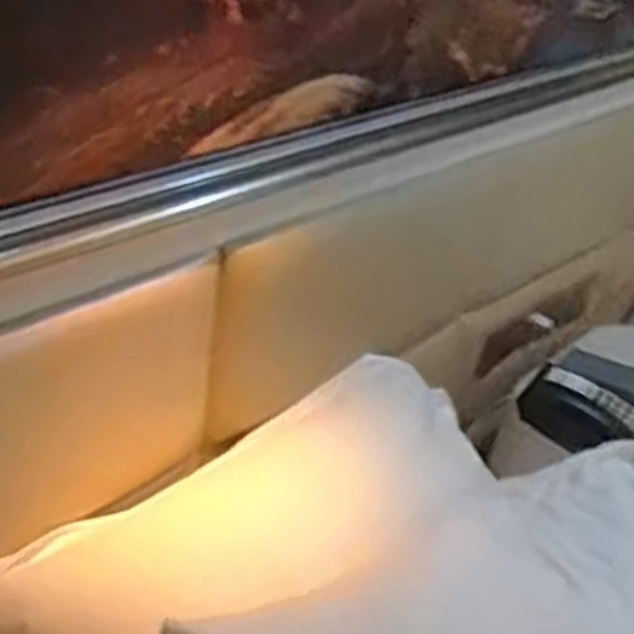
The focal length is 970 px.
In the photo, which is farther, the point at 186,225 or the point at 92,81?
the point at 186,225

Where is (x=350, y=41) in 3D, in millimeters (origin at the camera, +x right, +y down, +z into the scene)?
(37, -322, 1191)

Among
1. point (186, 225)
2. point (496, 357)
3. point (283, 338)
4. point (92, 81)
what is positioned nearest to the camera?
point (92, 81)

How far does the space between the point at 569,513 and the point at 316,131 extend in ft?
1.87

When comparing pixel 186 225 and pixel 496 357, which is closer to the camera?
pixel 186 225

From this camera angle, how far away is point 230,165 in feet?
3.63

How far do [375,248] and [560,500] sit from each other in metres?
0.46

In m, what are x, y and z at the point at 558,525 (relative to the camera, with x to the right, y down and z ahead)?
(0.296, 0.259, 1.206)

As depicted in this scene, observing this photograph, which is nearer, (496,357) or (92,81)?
(92,81)

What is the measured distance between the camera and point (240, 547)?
1.11 meters

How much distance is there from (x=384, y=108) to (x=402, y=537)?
550mm

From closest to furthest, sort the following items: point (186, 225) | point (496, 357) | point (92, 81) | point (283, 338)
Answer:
1. point (92, 81)
2. point (186, 225)
3. point (283, 338)
4. point (496, 357)

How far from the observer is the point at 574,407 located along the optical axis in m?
1.74

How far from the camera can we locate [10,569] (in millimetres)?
1009

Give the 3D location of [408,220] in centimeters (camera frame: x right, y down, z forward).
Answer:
(13.4, -14.1, 149.2)

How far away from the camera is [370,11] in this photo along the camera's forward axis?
47.20 inches

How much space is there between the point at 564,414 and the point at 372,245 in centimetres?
53.6

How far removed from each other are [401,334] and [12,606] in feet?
2.60

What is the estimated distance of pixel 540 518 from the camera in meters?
1.22

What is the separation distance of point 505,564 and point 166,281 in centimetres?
51.1

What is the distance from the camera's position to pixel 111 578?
40.57 inches

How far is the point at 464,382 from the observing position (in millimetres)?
1792

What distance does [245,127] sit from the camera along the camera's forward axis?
3.665ft
